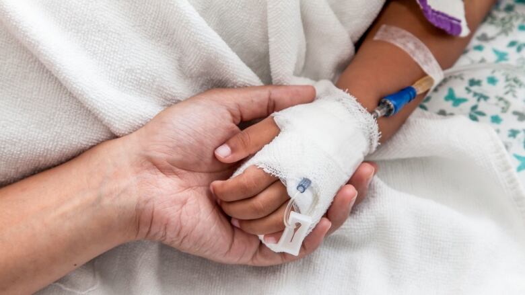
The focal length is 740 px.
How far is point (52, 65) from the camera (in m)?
0.380
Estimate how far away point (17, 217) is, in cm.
37.8
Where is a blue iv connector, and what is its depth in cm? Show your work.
Pixel: (395, 102)
Endpoints: (374, 115), (415, 89)
Size in pixels = sqrt((415 - 374)^2 + (115 - 89)^2) = 49 px
Real size ≈ 2.8 cm
Distance from the camera = focal length * real size / size in pixels = 740 * 2.8 / 49 = 42.3 cm
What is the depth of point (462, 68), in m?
0.470
